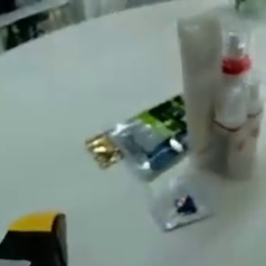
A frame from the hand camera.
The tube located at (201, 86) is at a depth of 21.8 centimetres.
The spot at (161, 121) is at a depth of 37.8 centimetres.
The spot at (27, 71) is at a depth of 67.8 centimetres.
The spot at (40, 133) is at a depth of 41.9 centimetres.
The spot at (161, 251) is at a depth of 22.6 centimetres.
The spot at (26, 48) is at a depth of 90.5 centimetres.
